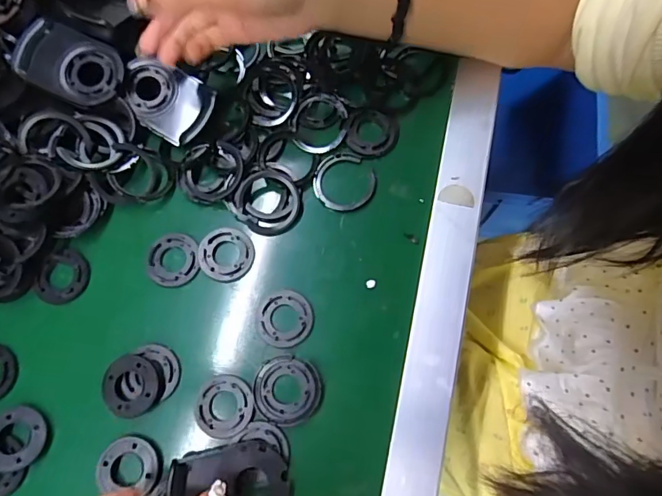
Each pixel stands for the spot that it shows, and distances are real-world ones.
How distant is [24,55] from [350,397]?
1.237 ft

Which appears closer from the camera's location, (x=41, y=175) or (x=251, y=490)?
(x=251, y=490)

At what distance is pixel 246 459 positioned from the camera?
0.33 meters

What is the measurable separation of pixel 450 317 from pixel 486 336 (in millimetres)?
184

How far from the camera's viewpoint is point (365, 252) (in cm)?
37.1

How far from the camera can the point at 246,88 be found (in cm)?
40.5

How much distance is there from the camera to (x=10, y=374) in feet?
1.19

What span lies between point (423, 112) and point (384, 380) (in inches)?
9.07

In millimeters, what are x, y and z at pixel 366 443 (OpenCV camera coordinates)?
(26, 142, 335)

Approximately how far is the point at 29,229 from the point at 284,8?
0.26 meters

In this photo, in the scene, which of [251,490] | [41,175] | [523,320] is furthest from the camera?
[523,320]

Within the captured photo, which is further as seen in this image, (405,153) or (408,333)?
(405,153)

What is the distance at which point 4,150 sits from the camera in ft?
1.19

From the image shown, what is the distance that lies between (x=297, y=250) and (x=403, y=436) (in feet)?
0.53

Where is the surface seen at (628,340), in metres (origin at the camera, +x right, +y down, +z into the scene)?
(0.266, 0.082, 0.404)

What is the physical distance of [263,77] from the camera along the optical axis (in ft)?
1.33

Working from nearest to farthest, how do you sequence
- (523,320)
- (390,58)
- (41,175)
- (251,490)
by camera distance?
(251,490)
(41,175)
(390,58)
(523,320)

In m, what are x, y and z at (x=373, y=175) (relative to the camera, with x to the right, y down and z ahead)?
(0.036, -0.061, 0.388)

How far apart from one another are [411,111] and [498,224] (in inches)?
32.18

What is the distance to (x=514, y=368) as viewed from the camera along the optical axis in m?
0.49

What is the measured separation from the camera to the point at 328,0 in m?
0.32

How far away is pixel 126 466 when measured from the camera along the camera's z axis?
1.109ft

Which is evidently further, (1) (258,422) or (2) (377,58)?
(2) (377,58)
